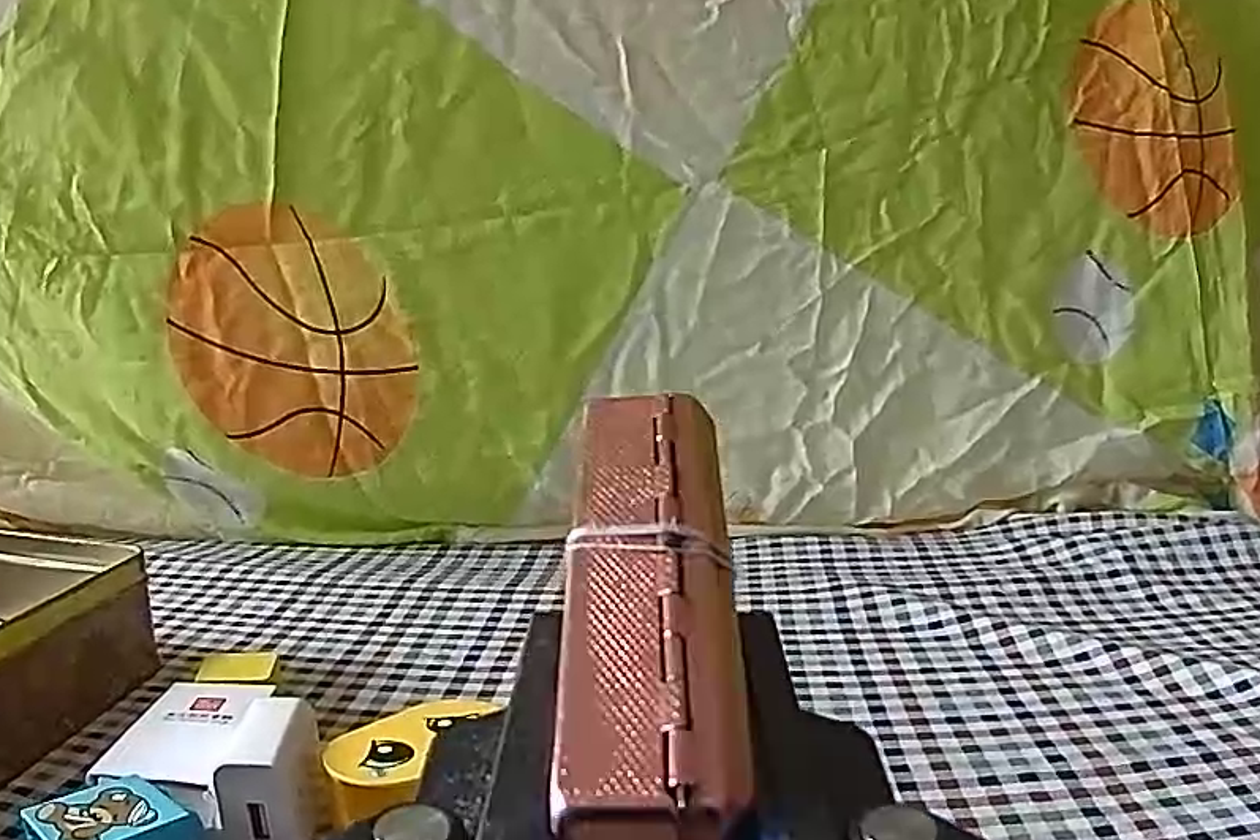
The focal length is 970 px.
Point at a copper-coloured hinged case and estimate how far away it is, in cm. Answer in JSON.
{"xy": [645, 646], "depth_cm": 9.6}
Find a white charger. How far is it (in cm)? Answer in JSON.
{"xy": [212, 764], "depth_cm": 23.9}
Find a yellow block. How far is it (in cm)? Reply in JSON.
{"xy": [394, 749], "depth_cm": 25.0}
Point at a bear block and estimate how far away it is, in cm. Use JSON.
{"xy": [109, 828], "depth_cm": 19.3}
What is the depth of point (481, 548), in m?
0.563
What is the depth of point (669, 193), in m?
0.534
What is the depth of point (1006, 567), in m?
0.481
